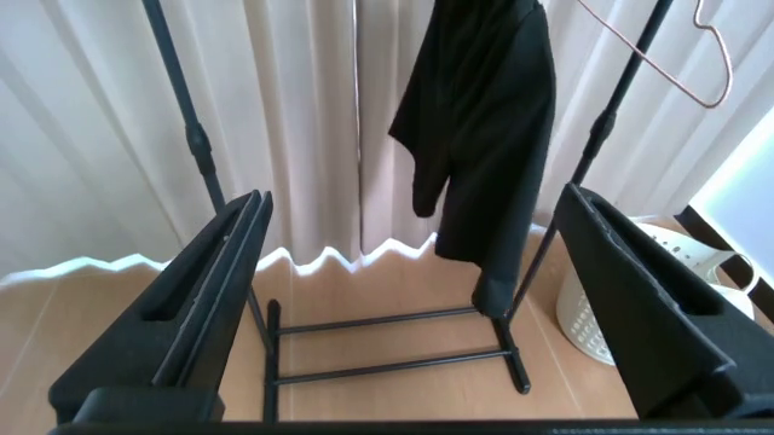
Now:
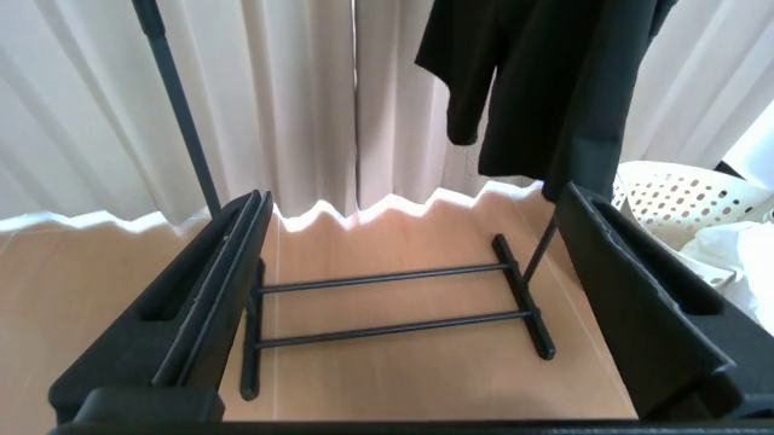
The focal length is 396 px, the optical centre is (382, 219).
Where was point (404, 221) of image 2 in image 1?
[402, 265]
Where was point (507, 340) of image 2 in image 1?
[489, 376]
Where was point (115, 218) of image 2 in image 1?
[148, 260]
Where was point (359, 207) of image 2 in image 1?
[362, 252]
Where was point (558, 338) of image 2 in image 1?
[533, 375]
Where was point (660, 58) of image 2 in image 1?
[625, 128]
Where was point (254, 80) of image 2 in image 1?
[273, 157]
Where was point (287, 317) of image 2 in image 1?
[300, 355]
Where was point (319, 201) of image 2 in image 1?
[327, 247]
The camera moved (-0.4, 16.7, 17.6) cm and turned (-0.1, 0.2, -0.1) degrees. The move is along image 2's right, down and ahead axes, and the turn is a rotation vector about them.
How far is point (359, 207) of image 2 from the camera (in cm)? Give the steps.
Same point in image 1: (362, 252)
Lens distortion: small
Without the rotation = (362, 252) rotated by (0.1, -0.2, 0.1) degrees = (361, 251)
Shift in y = 251 - 207 = 44 px
Pixels from centre = 251 - 219 = 32 px
Depth = (focal length * move down - pixels from centre * move ahead) / shift = (396 * 16.7 - 32 * 17.6) / 44 = (6613.2 - 563.2) / 44 = 6050 / 44 = 137.5 cm
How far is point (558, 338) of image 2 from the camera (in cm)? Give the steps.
Same point in image 1: (533, 375)
Lens distortion: small
Without the rotation = (533, 375) rotated by (0.1, -0.2, 0.1) degrees = (531, 374)
Shift in y = 374 - 338 = 36 px
Pixels from centre = 374 - 219 = 155 px
Depth = (focal length * move down - pixels from centre * move ahead) / shift = (396 * 16.7 - 155 * 17.6) / 36 = (6613.2 - 2728) / 36 = 3885.2 / 36 = 107.9 cm
